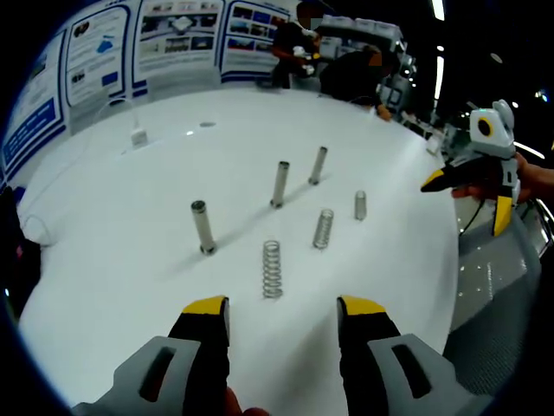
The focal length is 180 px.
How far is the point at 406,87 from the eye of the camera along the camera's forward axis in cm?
204.0

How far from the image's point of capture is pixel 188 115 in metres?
0.44

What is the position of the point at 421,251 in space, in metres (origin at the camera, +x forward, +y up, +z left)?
(0.202, -0.056, -0.204)

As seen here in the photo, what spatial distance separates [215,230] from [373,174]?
1.028 ft

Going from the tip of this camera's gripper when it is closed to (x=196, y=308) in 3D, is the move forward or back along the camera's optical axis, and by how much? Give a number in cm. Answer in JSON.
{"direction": "back", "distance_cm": 3.4}

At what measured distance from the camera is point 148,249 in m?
0.15

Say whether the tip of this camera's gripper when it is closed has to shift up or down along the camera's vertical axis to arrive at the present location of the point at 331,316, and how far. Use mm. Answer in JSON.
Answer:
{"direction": "down", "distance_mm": 30}

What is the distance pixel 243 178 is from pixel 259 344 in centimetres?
20.3

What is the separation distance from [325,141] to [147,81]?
0.88 metres

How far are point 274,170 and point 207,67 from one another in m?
0.92

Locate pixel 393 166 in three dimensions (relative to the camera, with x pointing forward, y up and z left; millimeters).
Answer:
(396, 117, -289)

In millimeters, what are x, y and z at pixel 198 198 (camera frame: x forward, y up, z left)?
(208, 17, 99)

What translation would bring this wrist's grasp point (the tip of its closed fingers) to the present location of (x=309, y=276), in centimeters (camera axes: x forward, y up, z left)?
(4.5, 0.0, -2.4)

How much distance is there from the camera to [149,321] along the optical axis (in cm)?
10.2

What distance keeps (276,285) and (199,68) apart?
106.7 centimetres

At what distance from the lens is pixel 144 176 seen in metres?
0.22

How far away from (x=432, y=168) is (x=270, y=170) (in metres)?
0.66

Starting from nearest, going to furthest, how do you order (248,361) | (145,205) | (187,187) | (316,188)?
1. (248,361)
2. (145,205)
3. (187,187)
4. (316,188)

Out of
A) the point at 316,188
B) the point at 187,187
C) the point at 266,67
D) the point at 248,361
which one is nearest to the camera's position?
the point at 248,361

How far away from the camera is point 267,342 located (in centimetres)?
11.3

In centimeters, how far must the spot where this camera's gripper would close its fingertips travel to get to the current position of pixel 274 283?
3.7

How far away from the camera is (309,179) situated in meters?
0.27

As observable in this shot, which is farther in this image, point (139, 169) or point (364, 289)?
point (139, 169)

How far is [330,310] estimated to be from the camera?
0.454 feet

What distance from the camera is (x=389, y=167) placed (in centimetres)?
38.4

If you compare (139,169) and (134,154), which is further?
(134,154)

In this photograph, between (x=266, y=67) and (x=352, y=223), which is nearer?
(x=352, y=223)
